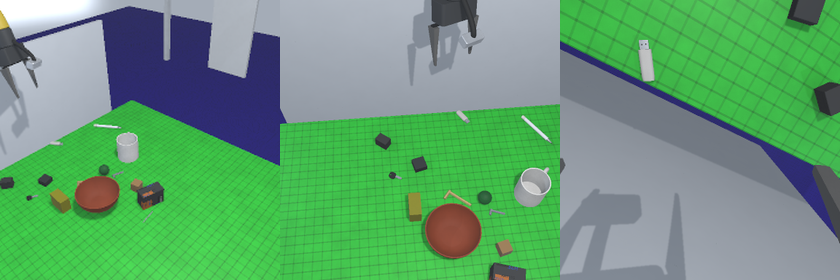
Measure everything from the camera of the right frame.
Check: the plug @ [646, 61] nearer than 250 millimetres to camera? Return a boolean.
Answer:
False
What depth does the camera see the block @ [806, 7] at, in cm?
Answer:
32.0
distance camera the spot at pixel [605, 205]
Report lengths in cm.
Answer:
38.9
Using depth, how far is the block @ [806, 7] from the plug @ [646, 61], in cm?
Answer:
22.5
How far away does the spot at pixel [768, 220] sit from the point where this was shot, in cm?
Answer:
60.3
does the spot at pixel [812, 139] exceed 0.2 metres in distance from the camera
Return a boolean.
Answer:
True
